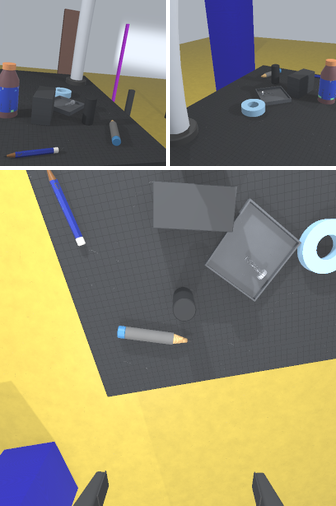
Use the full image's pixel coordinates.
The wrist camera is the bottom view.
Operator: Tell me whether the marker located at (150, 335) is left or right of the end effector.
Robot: left
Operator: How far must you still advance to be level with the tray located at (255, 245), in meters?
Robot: 0.317m
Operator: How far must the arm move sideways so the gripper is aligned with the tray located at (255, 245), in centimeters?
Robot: right 9.6cm
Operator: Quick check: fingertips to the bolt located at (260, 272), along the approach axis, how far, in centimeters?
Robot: 30.8cm
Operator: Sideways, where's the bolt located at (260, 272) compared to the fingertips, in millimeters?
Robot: right 105mm
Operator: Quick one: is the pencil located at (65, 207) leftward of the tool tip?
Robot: yep
